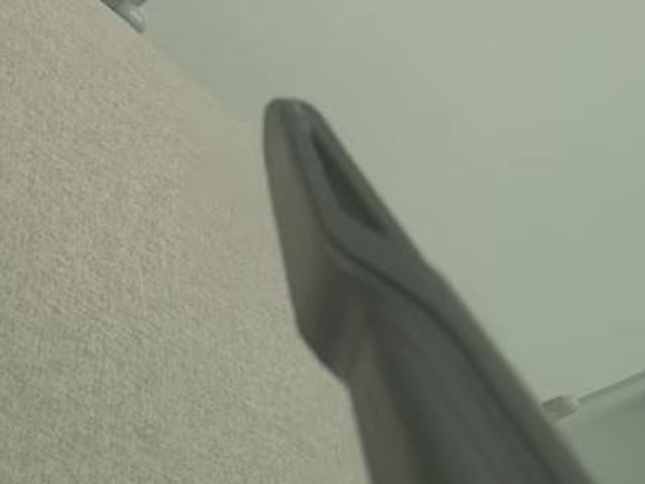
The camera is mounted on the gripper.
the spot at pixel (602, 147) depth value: 107.4cm.
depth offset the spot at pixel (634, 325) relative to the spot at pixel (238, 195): 89.9cm.
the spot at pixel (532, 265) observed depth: 121.2cm.
